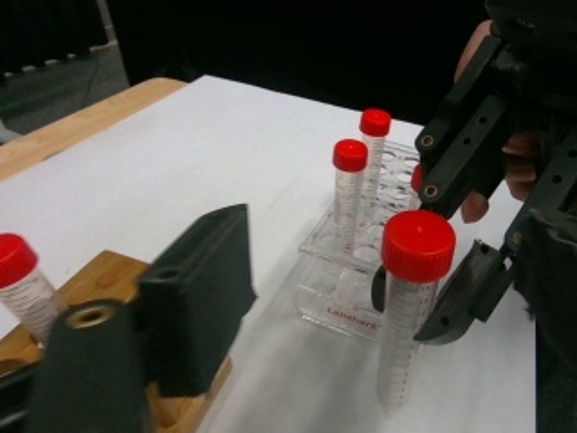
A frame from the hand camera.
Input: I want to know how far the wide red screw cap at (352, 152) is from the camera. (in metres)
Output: About 0.231m
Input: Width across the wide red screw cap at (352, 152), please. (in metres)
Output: About 0.019m
